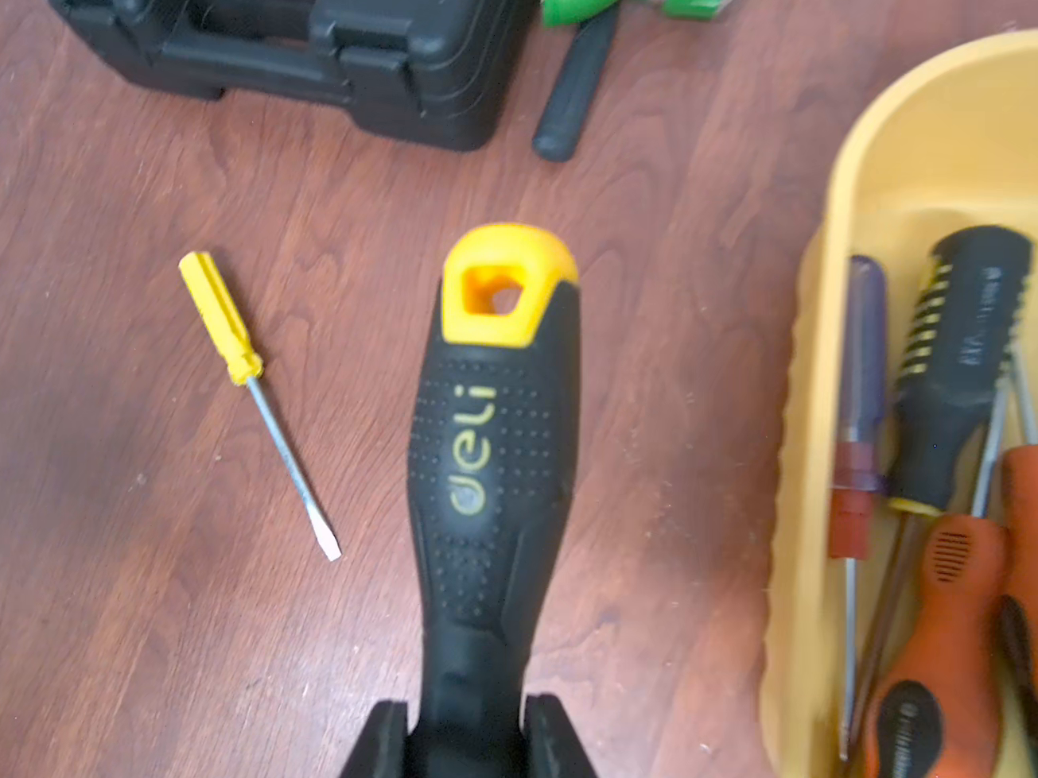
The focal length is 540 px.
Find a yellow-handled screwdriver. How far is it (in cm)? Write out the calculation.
Pixel: (200, 272)
Edges: (190, 253), (336, 559)
Apparent span = √((336 − 190)² + (559 − 253)²) = 339 px
Real span ≈ 16.1 cm
Depth = focal length × real span ÷ apparent span = 540 × 16.1 ÷ 339 = 25.6 cm
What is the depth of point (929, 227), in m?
0.203
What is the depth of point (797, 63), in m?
0.233
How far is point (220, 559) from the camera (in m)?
0.258
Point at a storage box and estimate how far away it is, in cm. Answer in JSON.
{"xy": [1011, 136], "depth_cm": 17.5}
